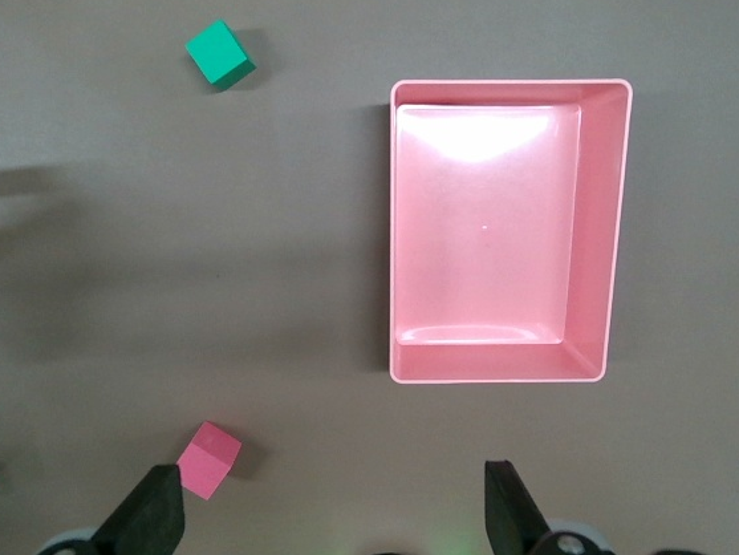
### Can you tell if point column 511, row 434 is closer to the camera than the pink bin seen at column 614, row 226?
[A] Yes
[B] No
B

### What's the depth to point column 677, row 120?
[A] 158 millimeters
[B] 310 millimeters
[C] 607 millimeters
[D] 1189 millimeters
C

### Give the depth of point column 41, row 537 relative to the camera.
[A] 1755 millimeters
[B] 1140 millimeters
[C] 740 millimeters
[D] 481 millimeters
C

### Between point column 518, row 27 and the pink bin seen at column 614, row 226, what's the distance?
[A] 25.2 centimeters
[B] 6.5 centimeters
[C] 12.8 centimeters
A

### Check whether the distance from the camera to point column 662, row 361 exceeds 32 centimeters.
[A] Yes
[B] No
A

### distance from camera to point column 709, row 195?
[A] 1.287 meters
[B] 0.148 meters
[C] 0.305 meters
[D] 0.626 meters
D

